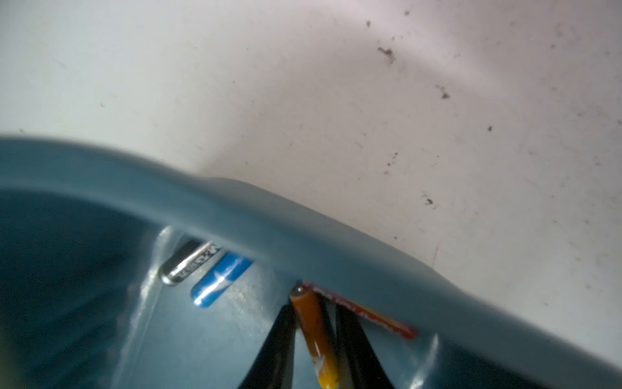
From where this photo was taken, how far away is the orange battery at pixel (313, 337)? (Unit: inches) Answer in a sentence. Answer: The z-distance from the camera to the orange battery at pixel (313, 337) is 3.4 inches.
